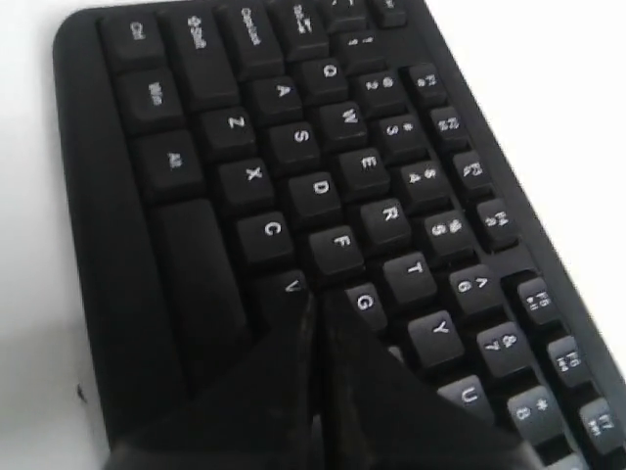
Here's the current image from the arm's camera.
Please say distance from gripper finger tip until the keyboard at (x=196, y=245). Roughly is fine. Write numbers in words. -> Five centimetres.
